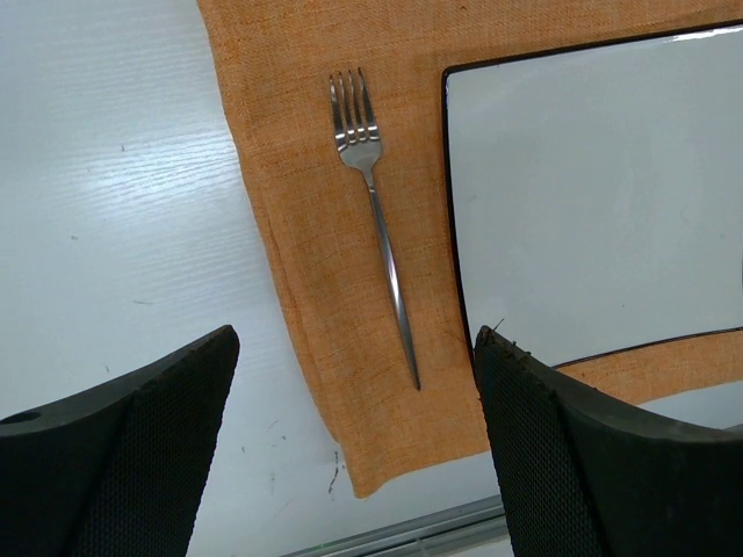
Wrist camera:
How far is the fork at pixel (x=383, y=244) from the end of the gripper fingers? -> The fingertips are 151mm from the fork at pixel (x=383, y=244).
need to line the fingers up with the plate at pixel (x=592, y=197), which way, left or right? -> It's right for the plate at pixel (x=592, y=197).
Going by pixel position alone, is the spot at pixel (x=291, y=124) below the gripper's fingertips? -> No.
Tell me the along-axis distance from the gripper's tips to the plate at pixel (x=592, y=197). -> About 157mm along the axis.
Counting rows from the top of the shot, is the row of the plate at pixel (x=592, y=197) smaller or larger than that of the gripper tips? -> The row number is smaller for the plate at pixel (x=592, y=197).
